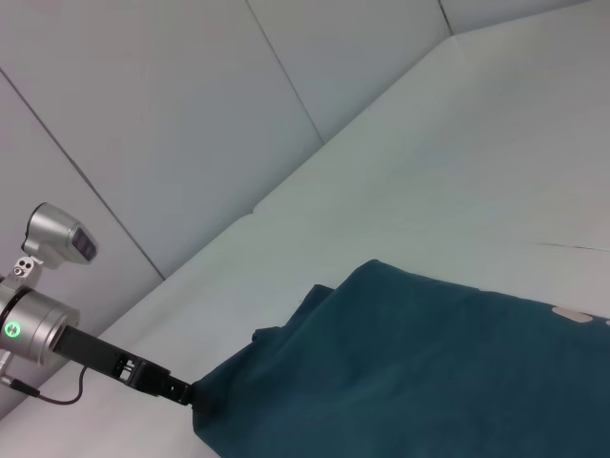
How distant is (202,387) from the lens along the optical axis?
56.6cm

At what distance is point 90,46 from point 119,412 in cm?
51.9

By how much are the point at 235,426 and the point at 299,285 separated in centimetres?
20.7

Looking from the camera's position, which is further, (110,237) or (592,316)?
(110,237)

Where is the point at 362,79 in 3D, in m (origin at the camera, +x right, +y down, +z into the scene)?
(0.102, -0.297, 1.130)

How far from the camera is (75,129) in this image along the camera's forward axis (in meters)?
0.857

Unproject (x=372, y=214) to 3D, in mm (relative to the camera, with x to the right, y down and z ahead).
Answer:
(79, -23, 743)

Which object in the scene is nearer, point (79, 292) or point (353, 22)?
point (79, 292)

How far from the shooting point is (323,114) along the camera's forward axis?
3.587 feet

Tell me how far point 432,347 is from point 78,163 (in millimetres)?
623

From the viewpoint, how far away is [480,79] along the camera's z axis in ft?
3.046

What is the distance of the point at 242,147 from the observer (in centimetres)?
101.0

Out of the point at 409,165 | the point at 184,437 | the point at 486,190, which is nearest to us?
the point at 184,437

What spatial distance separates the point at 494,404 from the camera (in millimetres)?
402

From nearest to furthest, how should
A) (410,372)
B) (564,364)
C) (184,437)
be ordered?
1. (564,364)
2. (410,372)
3. (184,437)

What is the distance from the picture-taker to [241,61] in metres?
0.984

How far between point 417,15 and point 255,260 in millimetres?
655

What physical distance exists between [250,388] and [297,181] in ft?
1.655

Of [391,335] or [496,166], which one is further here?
[496,166]

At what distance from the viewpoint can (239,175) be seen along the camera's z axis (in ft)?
3.327

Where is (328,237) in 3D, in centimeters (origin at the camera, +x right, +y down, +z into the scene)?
(2.3, 0.7, 75.8)

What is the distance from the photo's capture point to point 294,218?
2.844 feet

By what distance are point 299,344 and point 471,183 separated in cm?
28.0
